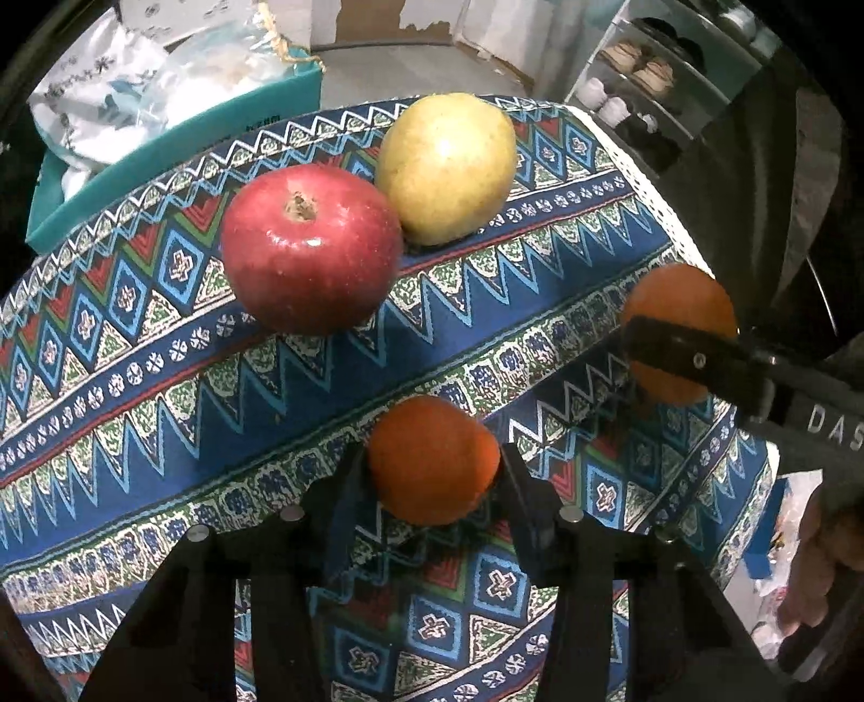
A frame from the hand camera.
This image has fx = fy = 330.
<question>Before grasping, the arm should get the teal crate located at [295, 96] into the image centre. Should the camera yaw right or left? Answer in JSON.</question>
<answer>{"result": "left"}</answer>
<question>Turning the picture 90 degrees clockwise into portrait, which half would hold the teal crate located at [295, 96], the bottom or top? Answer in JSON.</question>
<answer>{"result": "top"}</answer>
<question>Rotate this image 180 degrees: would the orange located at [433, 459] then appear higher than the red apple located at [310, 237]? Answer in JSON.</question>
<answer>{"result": "yes"}</answer>
